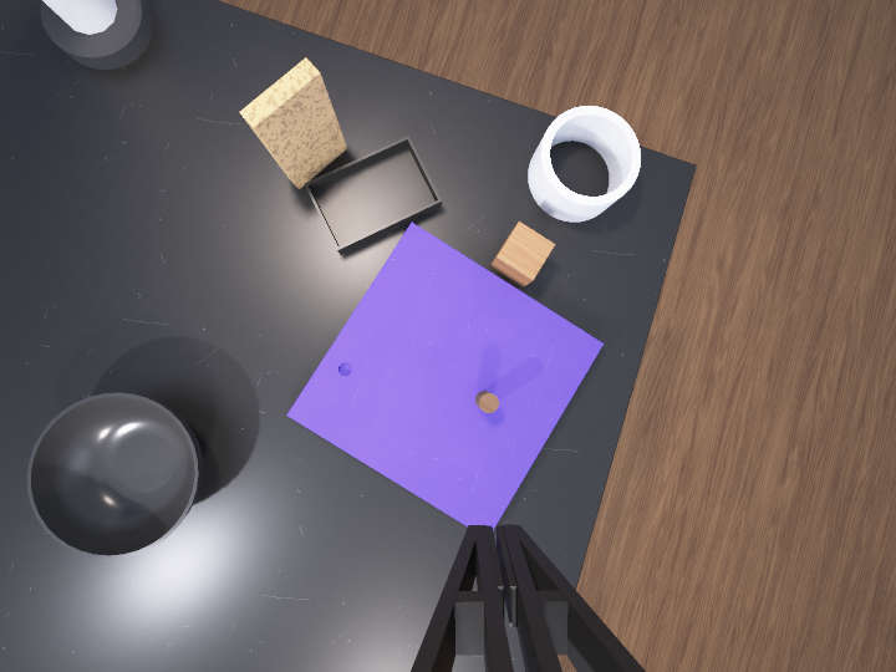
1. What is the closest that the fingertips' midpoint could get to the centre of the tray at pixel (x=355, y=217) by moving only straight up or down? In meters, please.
0.207 m
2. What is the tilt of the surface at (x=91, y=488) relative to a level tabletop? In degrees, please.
40°
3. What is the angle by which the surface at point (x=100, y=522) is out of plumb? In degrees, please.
38°
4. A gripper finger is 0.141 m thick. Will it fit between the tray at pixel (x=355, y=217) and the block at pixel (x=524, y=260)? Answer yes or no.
no
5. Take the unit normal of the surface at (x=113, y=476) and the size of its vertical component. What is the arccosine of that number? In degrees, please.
4°
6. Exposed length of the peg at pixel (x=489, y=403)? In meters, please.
0.030 m
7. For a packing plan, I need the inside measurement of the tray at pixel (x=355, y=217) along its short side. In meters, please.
0.065 m
